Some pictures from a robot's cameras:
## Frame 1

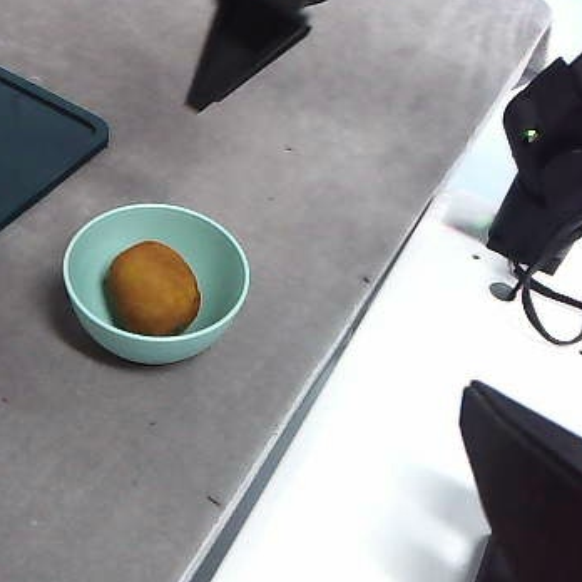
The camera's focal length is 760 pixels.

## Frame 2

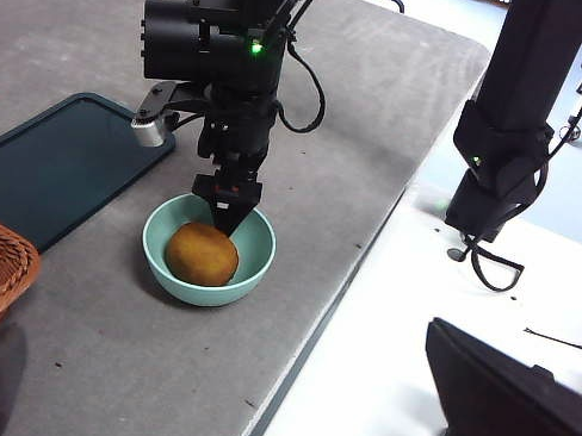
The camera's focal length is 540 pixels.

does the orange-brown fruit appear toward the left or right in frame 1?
Left.
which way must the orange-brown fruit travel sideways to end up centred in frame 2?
Right.
